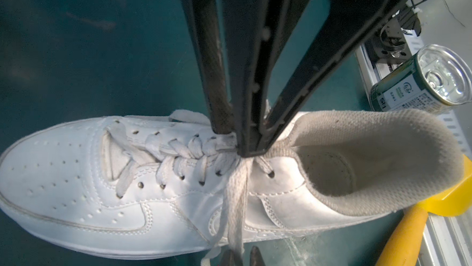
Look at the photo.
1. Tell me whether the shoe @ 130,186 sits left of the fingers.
Yes.
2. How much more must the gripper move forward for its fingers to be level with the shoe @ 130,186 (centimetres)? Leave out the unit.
2.5
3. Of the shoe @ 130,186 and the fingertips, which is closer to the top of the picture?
The shoe @ 130,186.
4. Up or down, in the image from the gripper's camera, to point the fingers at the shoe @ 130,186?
up
